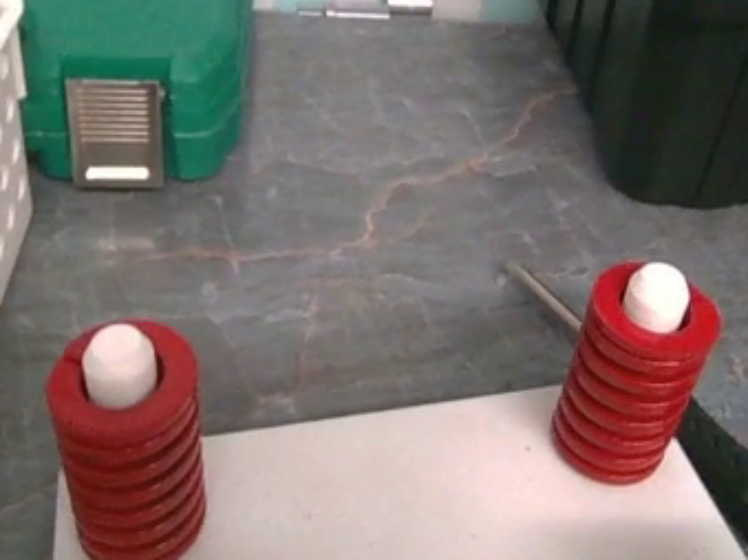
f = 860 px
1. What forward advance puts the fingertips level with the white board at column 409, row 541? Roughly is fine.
approx. 0.08 m
